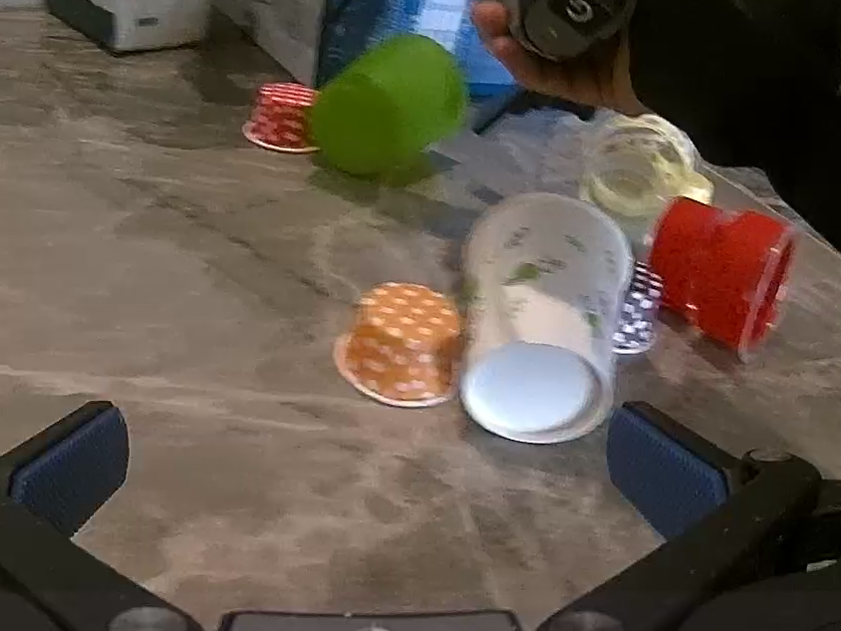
Query: Check this for me: is the white leaf-print paper cup at (540, 323) narrower than 10 cm? Format: JSON
Result: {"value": true}
Query: If the white leaf-print paper cup at (540, 323) stays put, which way does the red cup at (724, 273) go to reach it, right or left? Format: JSON
Result: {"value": "left"}
